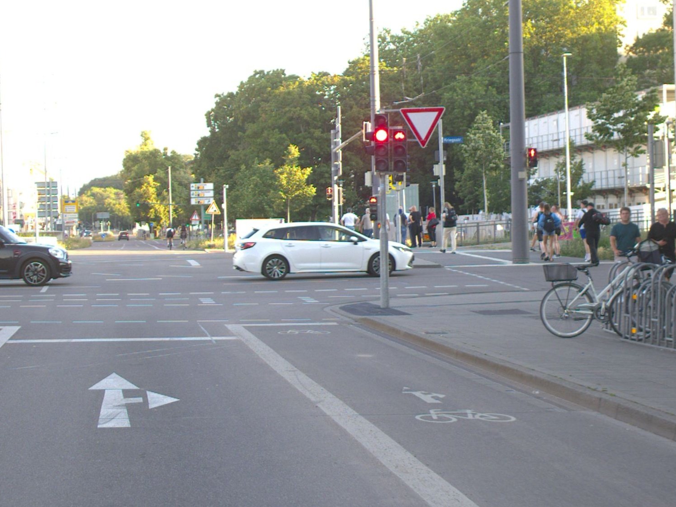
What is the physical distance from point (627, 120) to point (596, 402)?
38.6 metres

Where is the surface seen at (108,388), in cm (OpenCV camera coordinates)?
(-223, 130, 1505)

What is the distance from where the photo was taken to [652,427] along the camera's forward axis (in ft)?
38.6

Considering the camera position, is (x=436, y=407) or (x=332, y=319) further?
(x=332, y=319)

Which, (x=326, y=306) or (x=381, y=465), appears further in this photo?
(x=326, y=306)

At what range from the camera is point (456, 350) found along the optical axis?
19.1 meters

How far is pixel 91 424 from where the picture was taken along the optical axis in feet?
39.8

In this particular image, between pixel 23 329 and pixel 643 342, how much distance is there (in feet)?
33.0

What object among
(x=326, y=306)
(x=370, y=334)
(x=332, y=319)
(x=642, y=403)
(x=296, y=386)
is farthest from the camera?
(x=326, y=306)

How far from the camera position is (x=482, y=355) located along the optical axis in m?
17.9

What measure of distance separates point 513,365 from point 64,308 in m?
14.8

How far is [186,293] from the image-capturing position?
1362 inches

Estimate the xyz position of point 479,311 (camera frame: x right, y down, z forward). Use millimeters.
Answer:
(2481, 1020, 27392)

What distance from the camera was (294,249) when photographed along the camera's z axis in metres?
39.2

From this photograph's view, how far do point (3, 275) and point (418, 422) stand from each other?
27.5 metres

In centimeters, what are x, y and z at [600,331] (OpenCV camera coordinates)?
(337, 100, 1999)

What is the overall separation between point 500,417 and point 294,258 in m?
26.7

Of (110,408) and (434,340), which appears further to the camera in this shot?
(434,340)

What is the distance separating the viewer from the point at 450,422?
1232 centimetres

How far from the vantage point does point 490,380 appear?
630 inches

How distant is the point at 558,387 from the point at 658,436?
290 centimetres

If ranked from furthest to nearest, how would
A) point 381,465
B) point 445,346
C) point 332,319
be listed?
1. point 332,319
2. point 445,346
3. point 381,465

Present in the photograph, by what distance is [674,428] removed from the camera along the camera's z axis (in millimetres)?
11427
